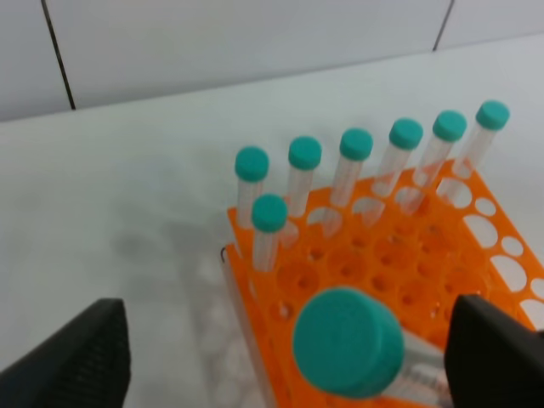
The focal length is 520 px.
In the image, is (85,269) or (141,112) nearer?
(85,269)

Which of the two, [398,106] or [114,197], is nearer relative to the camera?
[114,197]

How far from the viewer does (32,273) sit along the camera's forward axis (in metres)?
0.38

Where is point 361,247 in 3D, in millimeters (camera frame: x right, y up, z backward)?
(65, -34, -377)

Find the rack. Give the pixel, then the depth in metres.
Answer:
[425,273], 0.369 metres

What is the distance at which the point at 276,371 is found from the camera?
0.34 m

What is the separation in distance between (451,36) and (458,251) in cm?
31.9

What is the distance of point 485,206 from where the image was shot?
414 mm

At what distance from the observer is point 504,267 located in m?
0.42

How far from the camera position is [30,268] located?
38.7cm

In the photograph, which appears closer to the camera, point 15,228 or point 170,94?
point 15,228

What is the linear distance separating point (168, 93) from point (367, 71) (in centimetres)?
21.5

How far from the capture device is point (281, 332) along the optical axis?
32.4 cm

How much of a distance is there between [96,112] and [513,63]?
1.521ft

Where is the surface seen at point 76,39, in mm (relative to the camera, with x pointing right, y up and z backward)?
(-165, 137, -442)

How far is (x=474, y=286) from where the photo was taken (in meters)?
0.37

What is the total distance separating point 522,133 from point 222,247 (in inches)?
13.18

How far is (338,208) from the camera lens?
1.260 ft
